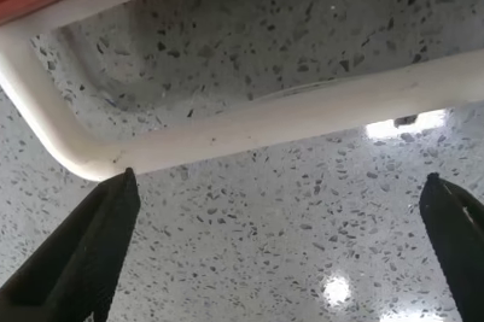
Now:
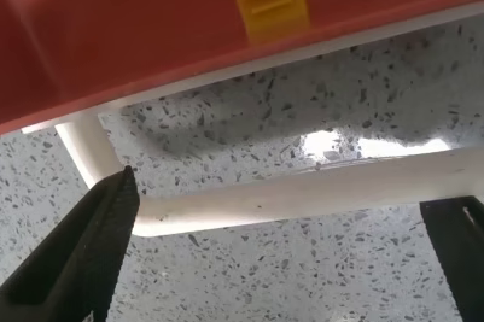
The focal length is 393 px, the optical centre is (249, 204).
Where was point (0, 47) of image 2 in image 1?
out of view
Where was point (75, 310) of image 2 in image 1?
on the gripper
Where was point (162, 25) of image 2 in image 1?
out of view
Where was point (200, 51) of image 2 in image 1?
out of view
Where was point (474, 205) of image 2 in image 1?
on the gripper
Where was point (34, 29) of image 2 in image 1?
out of view
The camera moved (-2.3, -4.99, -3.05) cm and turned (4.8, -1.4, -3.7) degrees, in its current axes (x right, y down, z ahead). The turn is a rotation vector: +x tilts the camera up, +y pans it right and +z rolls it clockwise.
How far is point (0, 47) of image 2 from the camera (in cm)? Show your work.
Same point in image 1: out of view, so can't triangulate
Depth by eye ≈ 13.2 cm
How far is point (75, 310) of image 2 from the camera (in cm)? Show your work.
Same point in image 1: it moves with the camera, so can't triangulate
Depth by eye ≈ 7.8 cm
